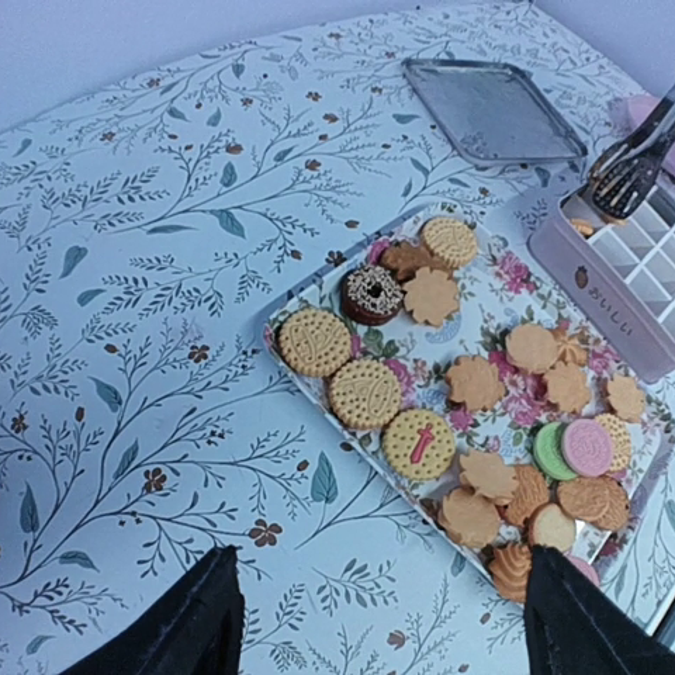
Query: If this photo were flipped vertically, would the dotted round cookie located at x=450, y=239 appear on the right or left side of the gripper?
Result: right
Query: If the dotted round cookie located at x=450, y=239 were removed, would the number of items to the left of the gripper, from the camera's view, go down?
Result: no
